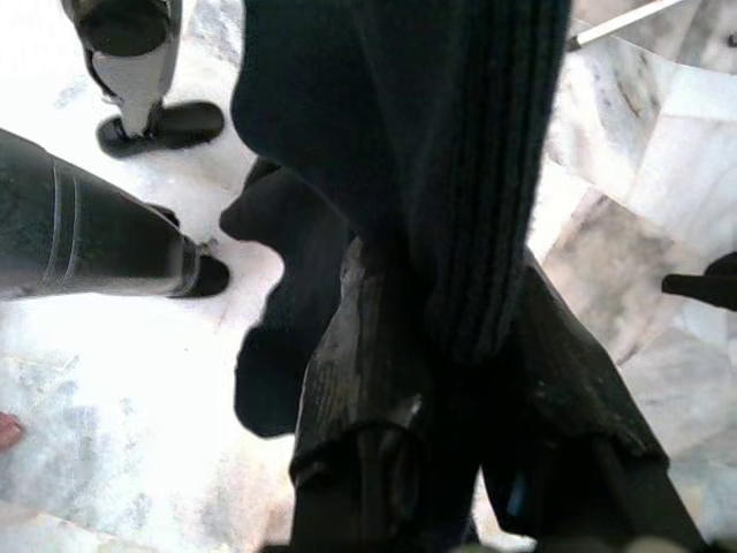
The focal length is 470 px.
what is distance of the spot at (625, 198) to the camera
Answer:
97.1 cm.
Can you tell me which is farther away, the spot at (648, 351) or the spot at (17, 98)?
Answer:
The spot at (648, 351).
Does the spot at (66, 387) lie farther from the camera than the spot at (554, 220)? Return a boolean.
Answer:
False
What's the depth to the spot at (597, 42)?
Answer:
95.4 cm.
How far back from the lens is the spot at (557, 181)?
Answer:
93.3 cm.
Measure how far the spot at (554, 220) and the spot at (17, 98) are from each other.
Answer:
95.1 cm.
